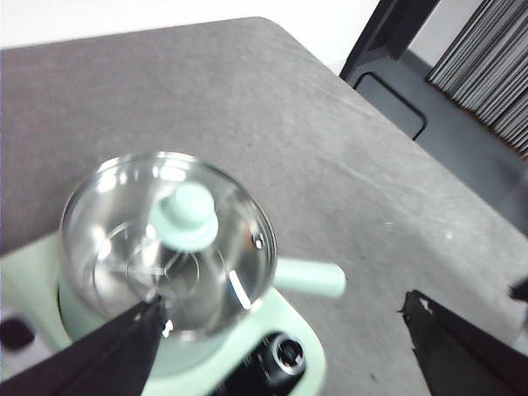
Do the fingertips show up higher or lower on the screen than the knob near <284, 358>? In the image, the fingertips appear higher than the knob near <284, 358>.
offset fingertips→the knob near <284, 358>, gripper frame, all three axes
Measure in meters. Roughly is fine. The move is 0.00m to the left, 0.18m down and 0.18m forward.
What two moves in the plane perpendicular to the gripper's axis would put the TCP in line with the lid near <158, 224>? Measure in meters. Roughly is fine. The sideways and vertical offset from the gripper's axis to the lid near <158, 224> is 0.09m to the left and 0.04m down.
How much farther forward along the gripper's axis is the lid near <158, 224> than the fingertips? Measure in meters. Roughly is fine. 0.15m from the fingertips.
